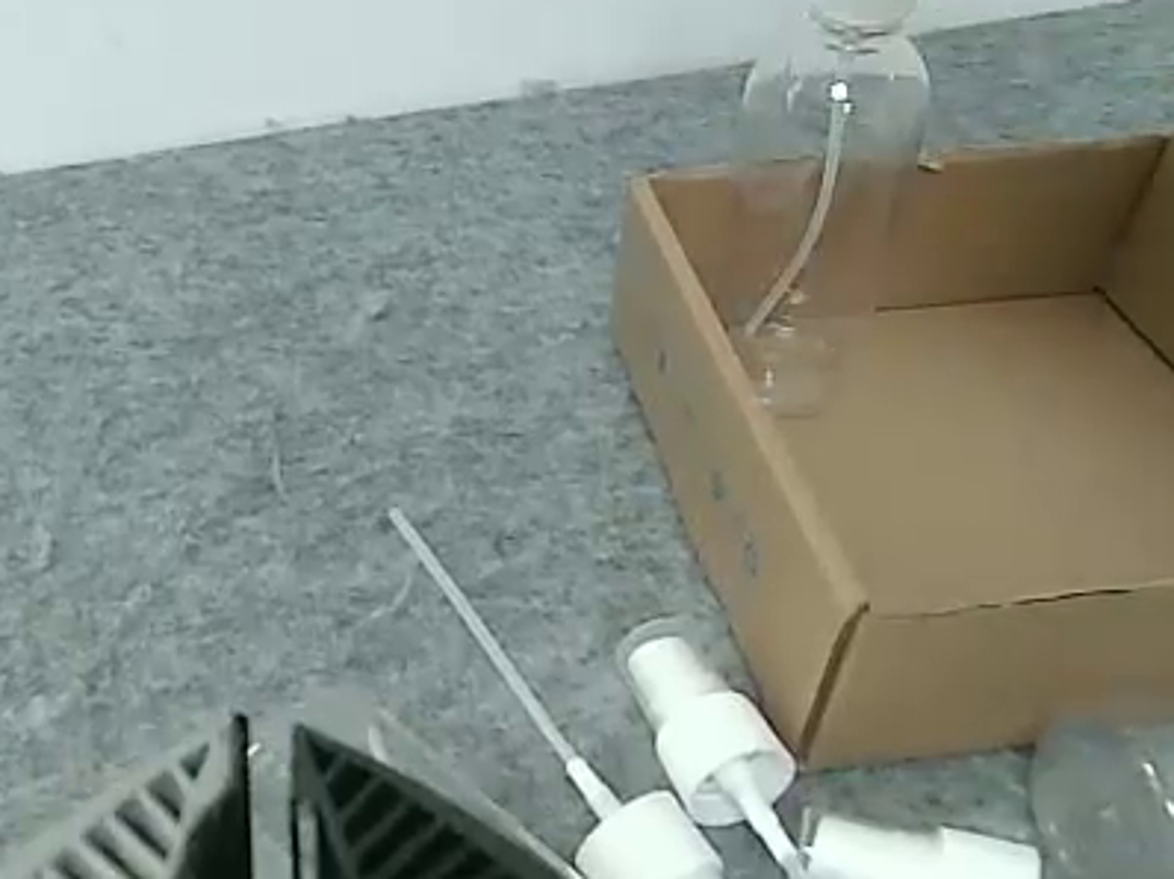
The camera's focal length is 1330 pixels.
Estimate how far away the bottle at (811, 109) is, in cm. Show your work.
True size ~ 4.4 cm
Edge pixels: (745, 99), (923, 127)
Size in the image = sqrt((923 - 745)**2 + (127 - 99)**2) = 180 px
Depth = focal length * true size / size in the image = 1330 * 4.4 / 180 = 32.5 cm
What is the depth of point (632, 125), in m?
0.488
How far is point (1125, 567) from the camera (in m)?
0.354
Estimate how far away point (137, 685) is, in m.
0.319
